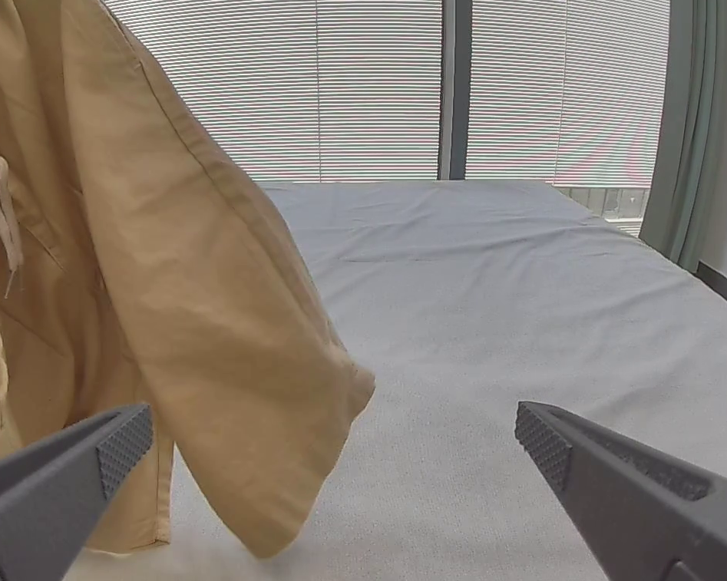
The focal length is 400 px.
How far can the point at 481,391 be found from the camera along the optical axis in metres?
0.494

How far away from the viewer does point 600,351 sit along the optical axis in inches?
21.63

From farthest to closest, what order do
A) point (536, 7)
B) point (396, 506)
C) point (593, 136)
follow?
point (593, 136) > point (536, 7) > point (396, 506)

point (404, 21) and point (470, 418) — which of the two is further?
point (404, 21)

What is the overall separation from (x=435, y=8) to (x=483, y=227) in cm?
92.7

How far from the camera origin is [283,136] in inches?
56.20

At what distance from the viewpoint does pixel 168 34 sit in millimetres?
1183

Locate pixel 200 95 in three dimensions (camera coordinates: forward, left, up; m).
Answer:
(1.310, 0.620, 0.724)

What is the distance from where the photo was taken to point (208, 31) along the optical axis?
47.33 inches

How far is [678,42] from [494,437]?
5.412 feet

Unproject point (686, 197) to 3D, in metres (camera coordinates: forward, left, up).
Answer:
(1.331, -1.314, 0.308)

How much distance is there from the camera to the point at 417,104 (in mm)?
1424

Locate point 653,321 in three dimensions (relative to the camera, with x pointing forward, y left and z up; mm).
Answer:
(605, -492, -72)

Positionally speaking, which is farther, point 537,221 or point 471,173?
point 471,173

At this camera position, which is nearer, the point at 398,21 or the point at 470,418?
the point at 470,418

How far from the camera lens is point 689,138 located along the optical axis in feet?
4.075

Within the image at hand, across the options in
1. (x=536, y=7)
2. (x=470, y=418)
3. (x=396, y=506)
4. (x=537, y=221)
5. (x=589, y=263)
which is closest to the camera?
(x=396, y=506)

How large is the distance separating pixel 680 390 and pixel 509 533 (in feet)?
1.066

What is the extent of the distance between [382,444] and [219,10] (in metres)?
1.498

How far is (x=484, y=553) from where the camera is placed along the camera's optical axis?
31.5 cm

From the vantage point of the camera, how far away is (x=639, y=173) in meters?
1.470

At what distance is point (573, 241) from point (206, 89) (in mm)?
1340

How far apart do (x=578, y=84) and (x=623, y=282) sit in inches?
39.34
